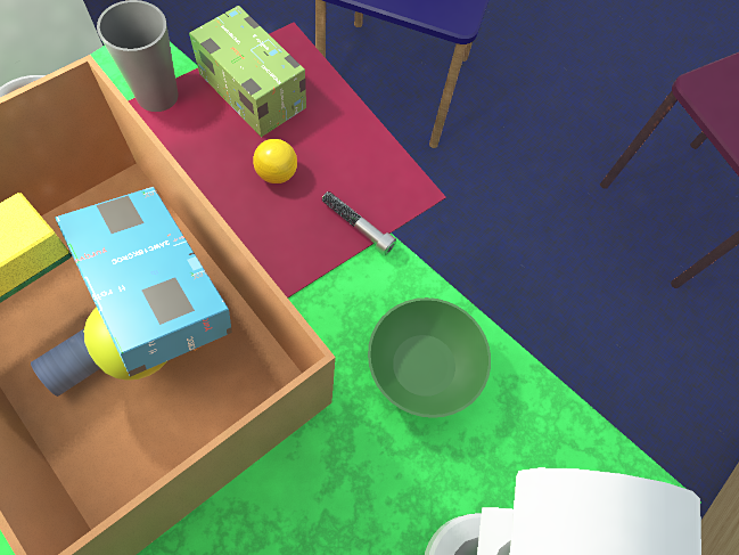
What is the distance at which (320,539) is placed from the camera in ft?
1.952

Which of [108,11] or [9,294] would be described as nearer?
[9,294]

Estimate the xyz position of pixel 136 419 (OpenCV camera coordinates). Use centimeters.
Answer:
(-23.8, 14.6, 62.4)

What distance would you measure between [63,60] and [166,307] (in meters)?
0.744

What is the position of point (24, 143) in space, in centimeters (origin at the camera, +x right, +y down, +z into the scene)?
(-34.1, -13.2, 61.8)

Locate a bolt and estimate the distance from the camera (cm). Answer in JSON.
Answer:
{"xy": [360, 223], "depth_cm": 71.7}

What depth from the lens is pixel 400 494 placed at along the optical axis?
2.027ft

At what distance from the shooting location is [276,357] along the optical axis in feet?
2.170

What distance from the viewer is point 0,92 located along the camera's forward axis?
29.44 inches

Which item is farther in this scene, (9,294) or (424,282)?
(424,282)

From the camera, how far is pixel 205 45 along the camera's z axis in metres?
0.741

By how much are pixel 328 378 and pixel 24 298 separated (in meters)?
0.365

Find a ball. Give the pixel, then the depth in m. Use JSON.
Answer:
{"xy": [274, 161], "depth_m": 0.710}

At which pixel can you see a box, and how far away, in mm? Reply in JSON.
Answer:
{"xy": [249, 70], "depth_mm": 731}

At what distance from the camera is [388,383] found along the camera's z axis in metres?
0.649

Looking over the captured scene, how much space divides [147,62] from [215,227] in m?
0.263

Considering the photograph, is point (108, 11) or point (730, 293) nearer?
point (108, 11)

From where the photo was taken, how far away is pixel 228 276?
0.678m

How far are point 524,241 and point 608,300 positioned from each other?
0.301 meters

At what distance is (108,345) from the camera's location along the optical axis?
545 mm
